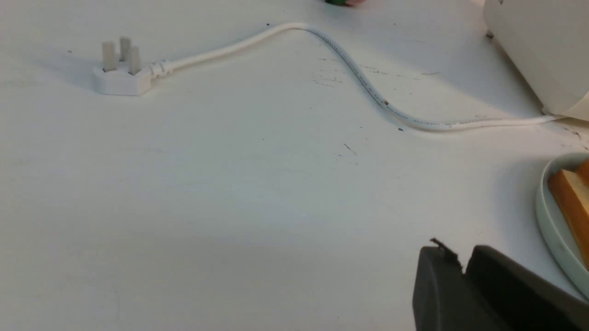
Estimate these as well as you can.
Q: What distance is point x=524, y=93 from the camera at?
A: Around 46.3cm.
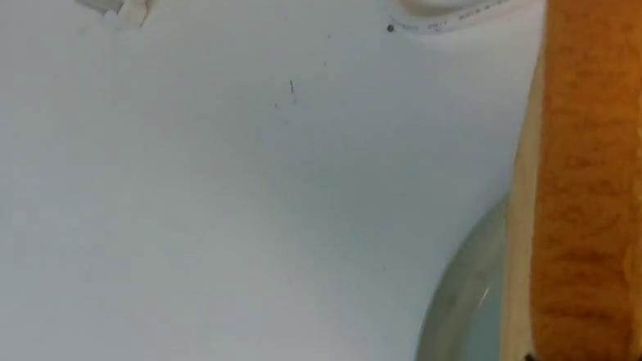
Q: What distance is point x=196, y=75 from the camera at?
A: Around 47.1cm.
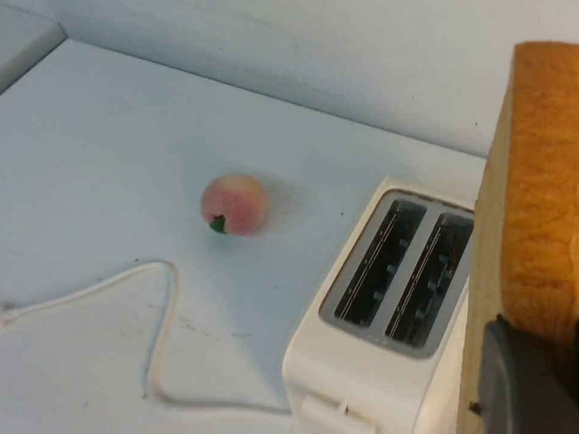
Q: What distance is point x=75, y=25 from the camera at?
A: Around 100.1cm.
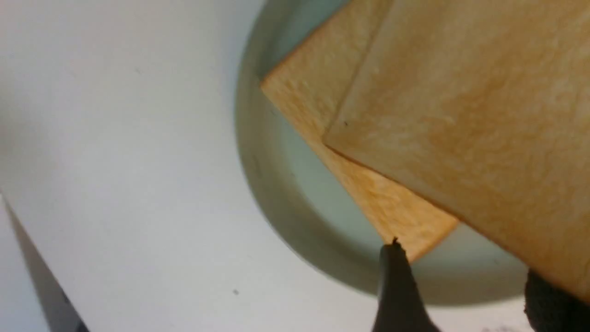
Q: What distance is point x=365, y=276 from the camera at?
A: Around 19.7cm.
